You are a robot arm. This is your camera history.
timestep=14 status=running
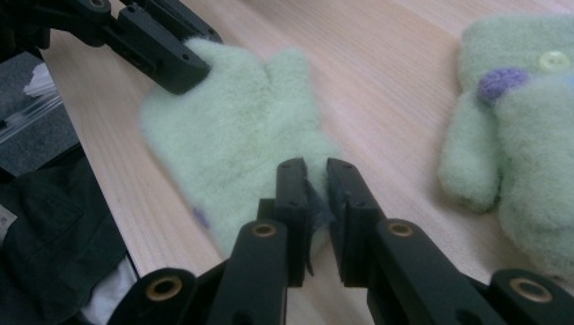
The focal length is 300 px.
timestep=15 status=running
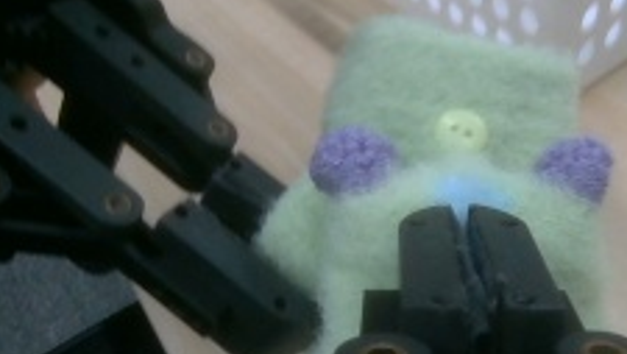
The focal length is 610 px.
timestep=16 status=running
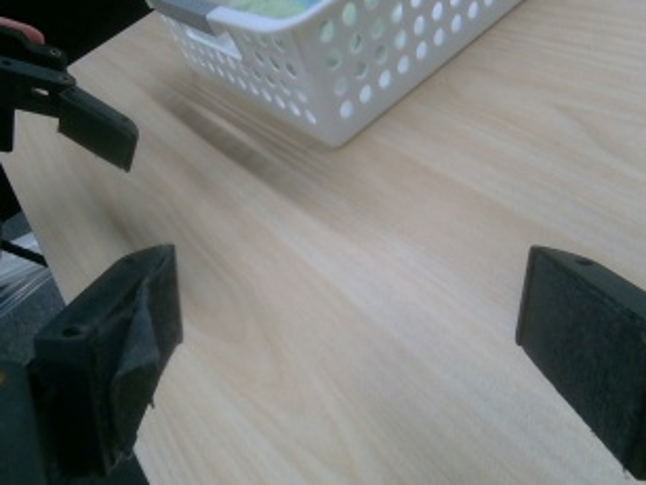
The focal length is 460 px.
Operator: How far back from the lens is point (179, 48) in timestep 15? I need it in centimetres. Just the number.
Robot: 15.8
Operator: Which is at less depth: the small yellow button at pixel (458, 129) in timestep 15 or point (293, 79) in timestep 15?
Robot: small yellow button at pixel (458, 129) in timestep 15
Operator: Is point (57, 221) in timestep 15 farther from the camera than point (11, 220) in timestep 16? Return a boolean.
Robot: False
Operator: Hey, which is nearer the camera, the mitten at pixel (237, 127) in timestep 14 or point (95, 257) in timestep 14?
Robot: mitten at pixel (237, 127) in timestep 14
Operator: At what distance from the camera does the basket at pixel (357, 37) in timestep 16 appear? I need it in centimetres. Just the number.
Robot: 22.6
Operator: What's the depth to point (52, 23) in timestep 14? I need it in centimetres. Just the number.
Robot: 10.9
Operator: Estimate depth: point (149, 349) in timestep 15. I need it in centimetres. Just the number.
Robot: 40.8
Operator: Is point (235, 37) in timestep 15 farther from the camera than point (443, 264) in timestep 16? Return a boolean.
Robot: True
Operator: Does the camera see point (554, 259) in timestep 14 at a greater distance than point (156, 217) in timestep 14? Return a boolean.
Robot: False
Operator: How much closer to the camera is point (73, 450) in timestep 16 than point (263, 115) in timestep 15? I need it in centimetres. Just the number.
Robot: 21.8
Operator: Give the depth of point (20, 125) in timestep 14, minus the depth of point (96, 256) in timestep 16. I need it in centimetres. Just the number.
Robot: 85.0
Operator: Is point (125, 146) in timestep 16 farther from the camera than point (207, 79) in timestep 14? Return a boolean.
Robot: True
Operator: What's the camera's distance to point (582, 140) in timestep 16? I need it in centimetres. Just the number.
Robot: 21.9
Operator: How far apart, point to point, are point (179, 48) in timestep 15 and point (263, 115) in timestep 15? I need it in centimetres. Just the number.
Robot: 12.4
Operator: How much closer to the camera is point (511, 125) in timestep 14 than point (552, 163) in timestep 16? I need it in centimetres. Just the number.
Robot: 11.3
